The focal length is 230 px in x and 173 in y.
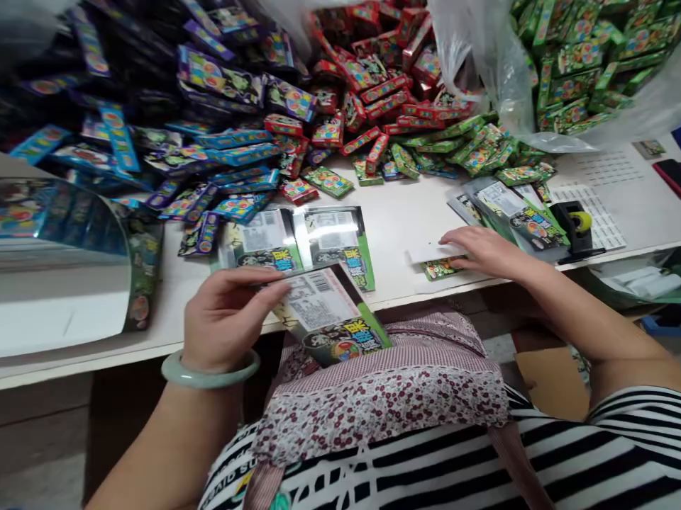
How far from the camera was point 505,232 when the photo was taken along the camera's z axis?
340 mm

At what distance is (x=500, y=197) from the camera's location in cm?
34.5

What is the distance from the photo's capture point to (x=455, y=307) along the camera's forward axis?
1.539 feet

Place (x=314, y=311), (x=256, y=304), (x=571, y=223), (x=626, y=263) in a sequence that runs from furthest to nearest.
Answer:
(x=626, y=263)
(x=571, y=223)
(x=314, y=311)
(x=256, y=304)

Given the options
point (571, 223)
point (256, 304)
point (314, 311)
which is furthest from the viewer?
point (571, 223)

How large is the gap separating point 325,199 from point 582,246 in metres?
0.49

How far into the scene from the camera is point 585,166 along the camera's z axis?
40.5 centimetres

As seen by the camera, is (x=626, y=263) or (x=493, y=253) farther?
(x=626, y=263)

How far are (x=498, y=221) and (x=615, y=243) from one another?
0.30 m

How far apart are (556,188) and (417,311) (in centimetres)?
47.9

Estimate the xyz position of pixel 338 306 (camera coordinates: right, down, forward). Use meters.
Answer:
(0.000, 0.074, 0.262)

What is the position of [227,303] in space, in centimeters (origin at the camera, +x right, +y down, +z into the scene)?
(-9.1, 5.8, 25.0)

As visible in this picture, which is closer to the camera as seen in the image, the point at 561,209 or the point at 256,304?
the point at 256,304

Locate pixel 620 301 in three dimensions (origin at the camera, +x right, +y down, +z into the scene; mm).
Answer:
(637, 147, 346)

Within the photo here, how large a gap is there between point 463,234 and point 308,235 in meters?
0.24

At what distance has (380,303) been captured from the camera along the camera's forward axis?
350 millimetres

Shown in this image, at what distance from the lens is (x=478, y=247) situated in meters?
0.26

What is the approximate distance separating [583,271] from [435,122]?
508 mm

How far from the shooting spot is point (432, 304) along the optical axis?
438 millimetres

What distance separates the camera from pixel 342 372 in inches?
9.36

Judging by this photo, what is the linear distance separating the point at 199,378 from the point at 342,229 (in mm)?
276

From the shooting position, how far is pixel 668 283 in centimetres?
34.7
